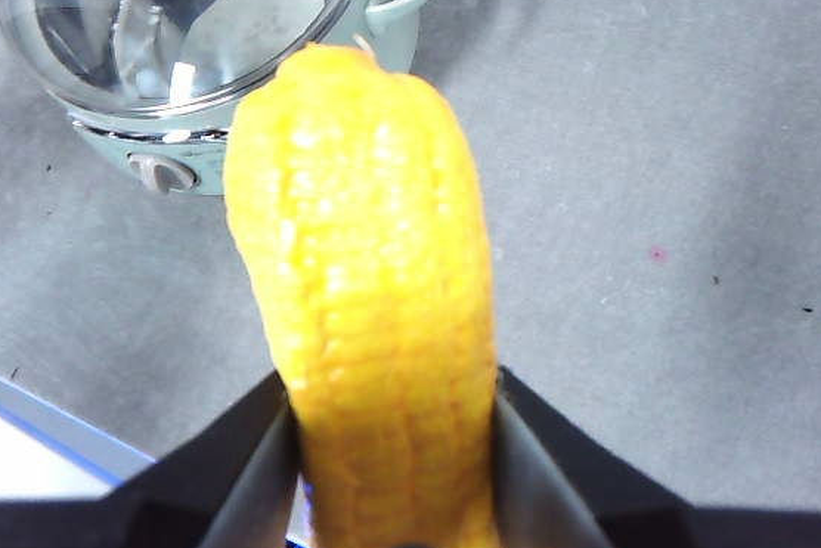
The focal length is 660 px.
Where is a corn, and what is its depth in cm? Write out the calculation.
Location: (356, 225)
Opposite edges: (269, 347), (491, 310)
Size in pixels = sqrt((491 - 269)^2 + (347 - 310)^2) = 225 px
Physical size: about 3.5 cm
Distance from the camera = focal length * physical size / size in pixels = 660 * 3.5 / 225 = 10.3 cm
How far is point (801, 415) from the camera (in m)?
0.385
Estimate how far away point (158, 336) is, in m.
0.470
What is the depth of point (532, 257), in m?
0.438
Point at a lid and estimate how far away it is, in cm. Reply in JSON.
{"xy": [160, 28], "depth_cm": 49.1}
